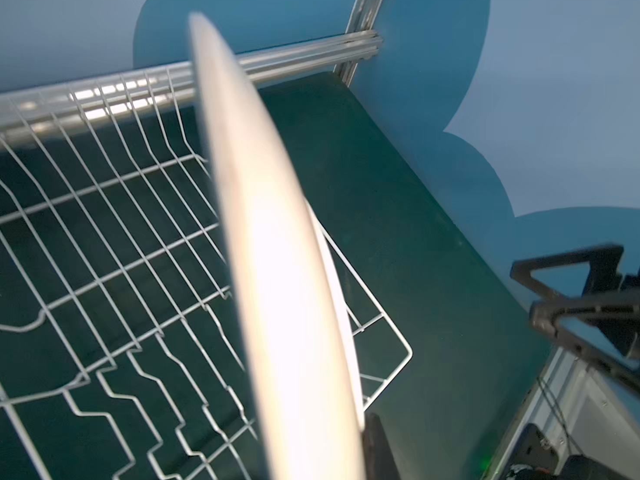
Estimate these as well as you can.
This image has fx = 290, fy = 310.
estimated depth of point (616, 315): 14.5 cm
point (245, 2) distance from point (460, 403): 64.6 cm
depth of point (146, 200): 42.1 cm
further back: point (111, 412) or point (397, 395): point (397, 395)
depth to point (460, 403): 43.3 cm
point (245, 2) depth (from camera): 44.7 cm
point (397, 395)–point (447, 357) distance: 11.5 cm
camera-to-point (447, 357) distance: 46.0 cm
